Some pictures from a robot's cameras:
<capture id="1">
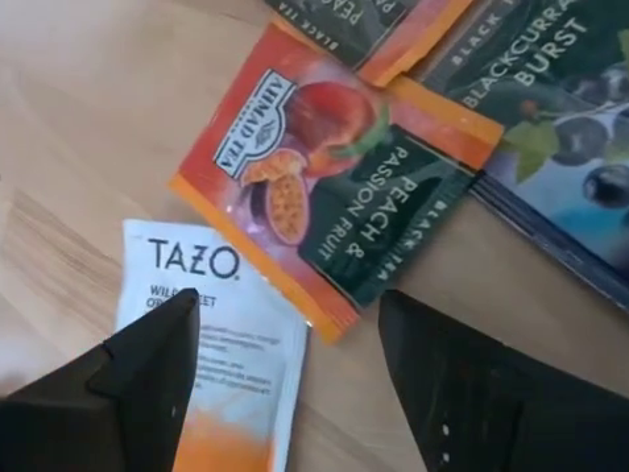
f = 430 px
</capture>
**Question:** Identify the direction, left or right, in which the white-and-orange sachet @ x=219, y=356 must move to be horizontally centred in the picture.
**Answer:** right

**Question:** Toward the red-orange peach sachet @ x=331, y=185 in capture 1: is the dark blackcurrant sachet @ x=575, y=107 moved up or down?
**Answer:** down

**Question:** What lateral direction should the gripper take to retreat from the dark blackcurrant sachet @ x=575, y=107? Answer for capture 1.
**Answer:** left

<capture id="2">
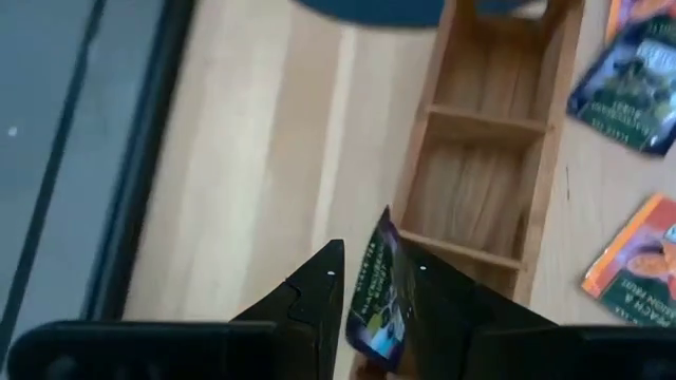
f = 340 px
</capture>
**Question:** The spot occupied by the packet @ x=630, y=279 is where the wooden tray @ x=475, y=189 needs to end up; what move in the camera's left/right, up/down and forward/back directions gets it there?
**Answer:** 0.082 m right, then 0.054 m down, then 0.027 m back

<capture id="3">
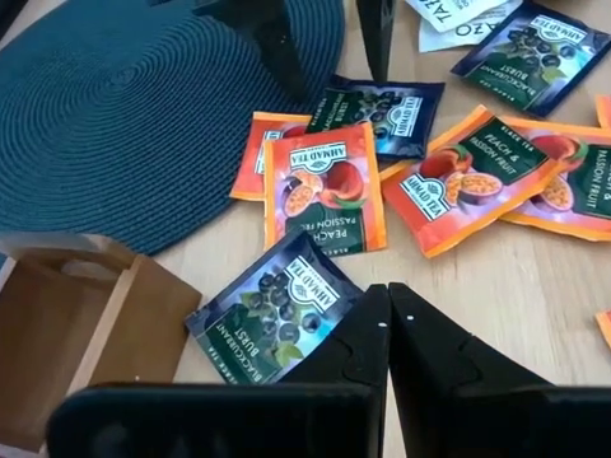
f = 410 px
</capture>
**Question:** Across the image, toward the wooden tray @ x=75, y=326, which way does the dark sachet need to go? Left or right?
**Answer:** left

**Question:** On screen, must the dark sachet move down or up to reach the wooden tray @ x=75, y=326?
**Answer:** down

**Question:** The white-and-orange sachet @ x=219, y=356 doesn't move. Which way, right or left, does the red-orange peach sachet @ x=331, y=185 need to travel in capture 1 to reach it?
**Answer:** left

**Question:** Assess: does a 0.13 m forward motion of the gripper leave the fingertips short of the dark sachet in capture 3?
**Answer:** yes

